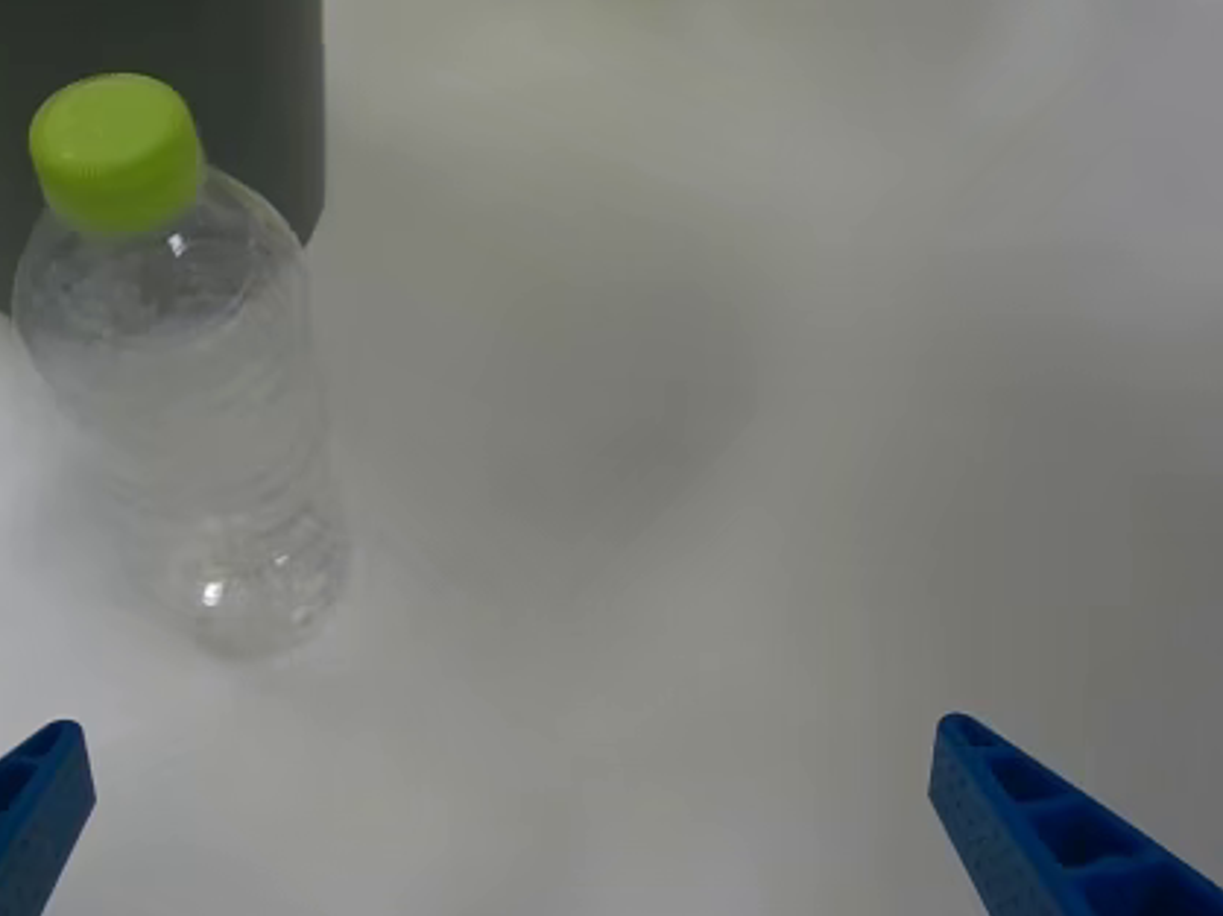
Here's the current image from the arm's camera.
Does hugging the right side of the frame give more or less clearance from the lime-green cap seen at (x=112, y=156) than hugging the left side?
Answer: more
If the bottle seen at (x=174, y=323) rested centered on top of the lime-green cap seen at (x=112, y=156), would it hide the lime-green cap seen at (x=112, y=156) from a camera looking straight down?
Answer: yes
